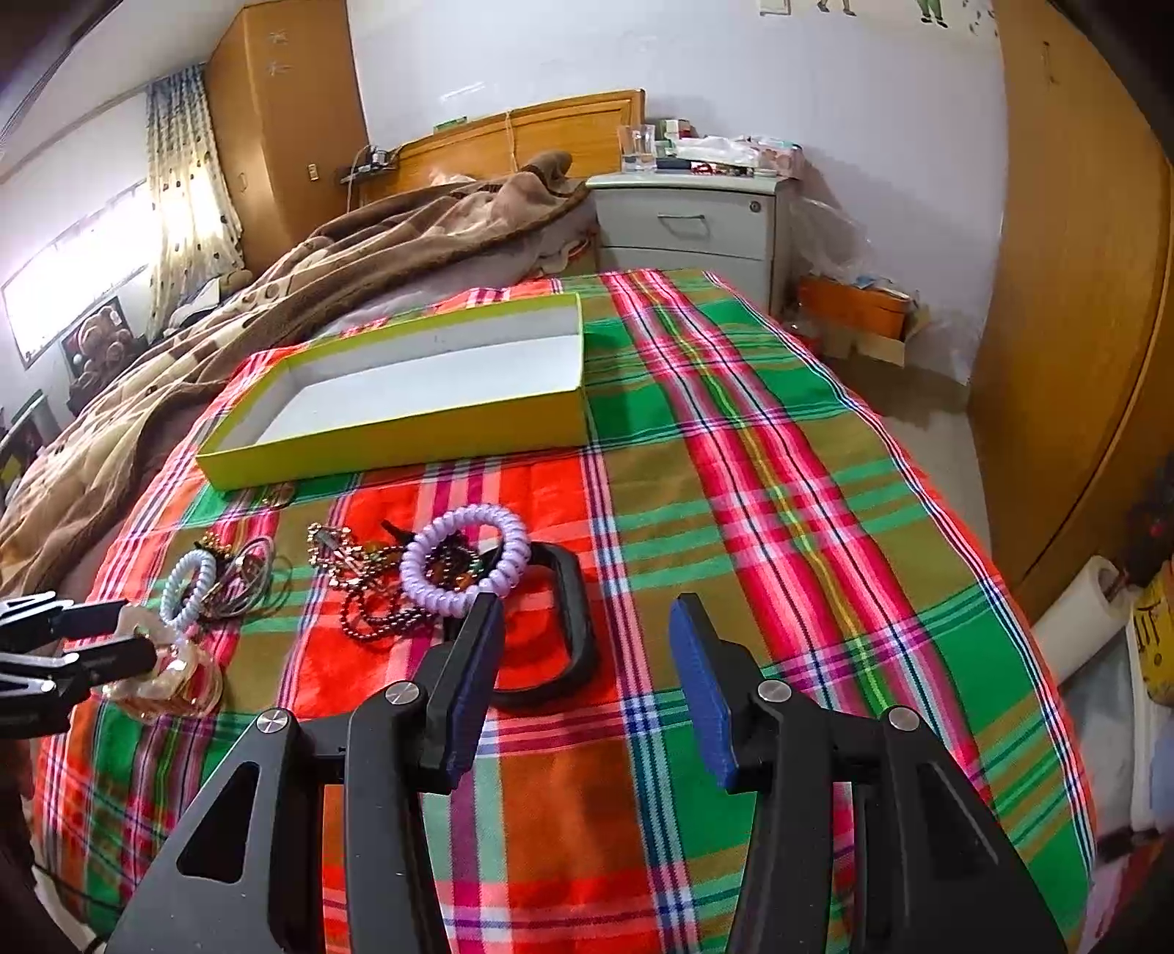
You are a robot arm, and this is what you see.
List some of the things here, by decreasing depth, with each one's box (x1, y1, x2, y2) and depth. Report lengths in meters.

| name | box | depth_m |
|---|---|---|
| orange box | [798, 276, 913, 339] | 0.871 |
| drinking glass | [617, 124, 656, 172] | 0.779 |
| gray nightstand | [588, 172, 798, 314] | 0.745 |
| yellow-green box | [197, 294, 588, 490] | 0.298 |
| purple spiral hair tie | [399, 503, 531, 618] | 0.157 |
| black rubber band | [445, 541, 599, 710] | 0.150 |

